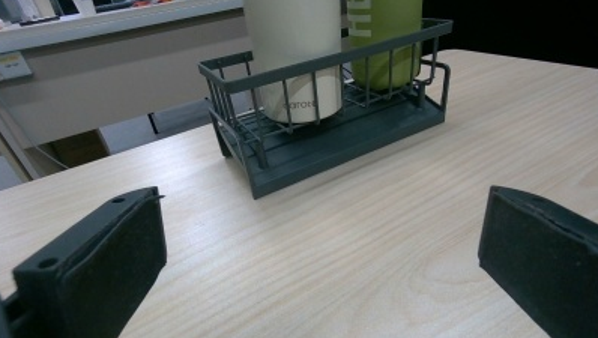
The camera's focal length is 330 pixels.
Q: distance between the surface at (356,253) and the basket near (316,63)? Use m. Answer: They're about 0.148 meters apart.
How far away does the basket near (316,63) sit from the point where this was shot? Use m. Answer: Its depth is about 0.259 meters.
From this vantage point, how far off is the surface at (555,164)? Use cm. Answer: Somewhere near 27.8 centimeters.
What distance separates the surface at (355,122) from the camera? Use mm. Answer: It's about 343 millimeters away.
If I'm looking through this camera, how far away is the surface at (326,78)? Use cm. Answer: That's 27.9 centimeters.
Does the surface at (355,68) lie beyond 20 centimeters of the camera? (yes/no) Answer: Yes.
